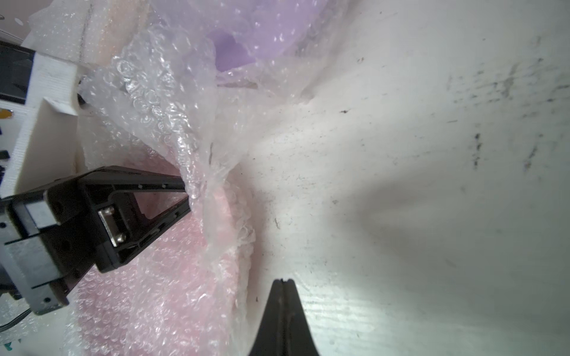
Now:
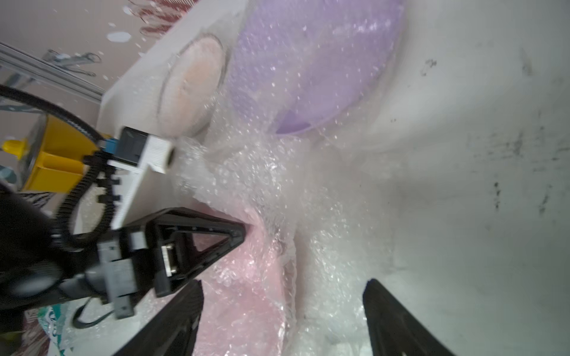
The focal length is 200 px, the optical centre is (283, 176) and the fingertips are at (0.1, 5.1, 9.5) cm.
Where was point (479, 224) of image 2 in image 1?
[453, 186]
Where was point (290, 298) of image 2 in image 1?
[242, 269]
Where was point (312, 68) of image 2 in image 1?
out of view
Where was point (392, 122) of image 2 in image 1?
[359, 62]
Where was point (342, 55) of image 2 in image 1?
out of view
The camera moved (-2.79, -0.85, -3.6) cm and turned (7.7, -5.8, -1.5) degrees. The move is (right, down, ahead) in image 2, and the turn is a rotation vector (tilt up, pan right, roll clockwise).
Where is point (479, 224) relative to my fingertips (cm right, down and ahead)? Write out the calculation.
Same point in image 1: (453, 186)
Lens distortion: small
Corrected for the turn = (453, 186) rotated by (-7.7, 5.8, 1.5) degrees = (494, 221)
Disparity in x = 494 - 479 = 15 px
Pixels from centre = 494 - 283 = 211 px
Depth = (focal length × move right - pixels from centre × move ahead) / disparity = (200 × (-2.79) - 211 × (-3.6)) / 15 = (-558 - (-759.6)) / 15 = 201.6 / 15 = 13.4 cm
Right of the camera ≈ 13.2 cm
Down from the camera ≈ 3.1 cm
Offset = (right, down, depth) - fingertips = (13.2, 3.1, 13.4) - (0.1, 5.1, 9.5) = (13.1, -2.0, 3.9) cm
Would the fingertips close on that exact spot? no
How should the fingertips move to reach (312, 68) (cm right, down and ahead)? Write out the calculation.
Same point in image 1: out of view, so can't triangulate
Depth ≈ 19.4 cm
Right of the camera ≈ 2.8 cm
Down from the camera ≈ -9.7 cm
Offset = (right, down, depth) - fingertips = (2.8, -9.7, 19.4) - (0.1, 5.1, 9.5) = (2.7, -14.8, 9.9) cm
Would the fingertips close on that exact spot? no
